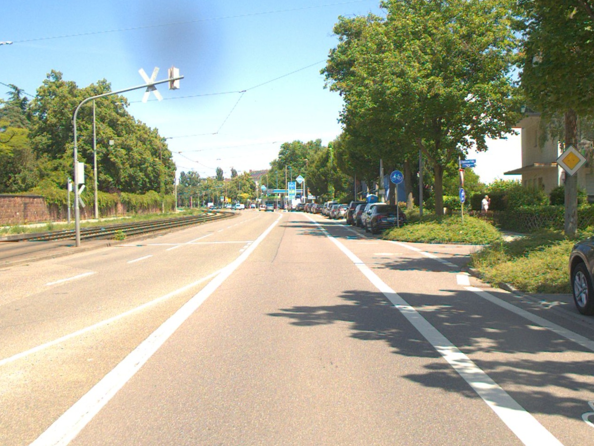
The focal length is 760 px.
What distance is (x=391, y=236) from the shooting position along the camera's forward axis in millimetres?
34137

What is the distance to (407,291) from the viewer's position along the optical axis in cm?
1377

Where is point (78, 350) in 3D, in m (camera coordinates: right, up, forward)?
(-2.32, -1.30, 8.17)

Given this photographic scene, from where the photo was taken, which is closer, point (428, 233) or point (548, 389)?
point (548, 389)

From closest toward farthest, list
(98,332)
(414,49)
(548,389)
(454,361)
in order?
(548,389)
(454,361)
(98,332)
(414,49)

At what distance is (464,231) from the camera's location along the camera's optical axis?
31485 mm

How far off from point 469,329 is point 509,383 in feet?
9.76

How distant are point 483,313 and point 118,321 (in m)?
5.17

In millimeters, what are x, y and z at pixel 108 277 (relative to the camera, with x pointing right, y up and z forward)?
(-4237, -1151, 17141)

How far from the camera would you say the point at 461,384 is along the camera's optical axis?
6527 millimetres

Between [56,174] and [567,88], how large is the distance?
60410 mm

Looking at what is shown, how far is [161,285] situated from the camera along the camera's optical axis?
14.8 meters

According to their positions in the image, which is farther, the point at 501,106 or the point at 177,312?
the point at 501,106

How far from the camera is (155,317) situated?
10480mm

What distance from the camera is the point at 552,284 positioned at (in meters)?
13.8

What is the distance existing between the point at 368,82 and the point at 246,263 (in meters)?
15.2

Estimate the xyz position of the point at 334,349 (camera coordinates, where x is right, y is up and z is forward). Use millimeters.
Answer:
(402, -1289, 8125)

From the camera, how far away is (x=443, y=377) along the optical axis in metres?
6.85

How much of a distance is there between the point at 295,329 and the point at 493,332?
8.01 ft

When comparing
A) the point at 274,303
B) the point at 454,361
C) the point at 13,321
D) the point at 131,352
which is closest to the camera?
the point at 454,361

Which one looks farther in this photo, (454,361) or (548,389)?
(454,361)

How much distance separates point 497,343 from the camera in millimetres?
8543

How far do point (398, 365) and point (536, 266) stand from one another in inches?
332
